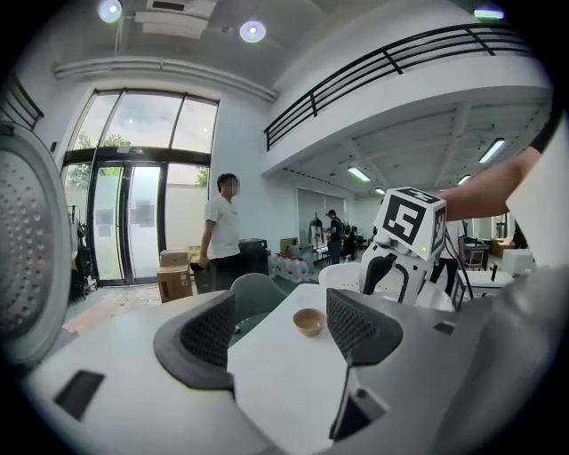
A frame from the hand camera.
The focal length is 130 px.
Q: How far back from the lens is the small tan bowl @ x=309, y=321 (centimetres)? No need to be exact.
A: 42 cm.
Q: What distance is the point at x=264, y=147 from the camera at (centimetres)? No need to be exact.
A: 342 cm.
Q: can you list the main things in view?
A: bowl, white table, chairs, cardboard boxes, people, glass doors, gripper
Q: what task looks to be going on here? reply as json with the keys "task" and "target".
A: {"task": "reaching to pick up a bowl with a gripper", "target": "bowl"}
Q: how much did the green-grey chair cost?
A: can't tell from the photo
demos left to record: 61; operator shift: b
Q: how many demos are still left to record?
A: there are 61 demos left to record.
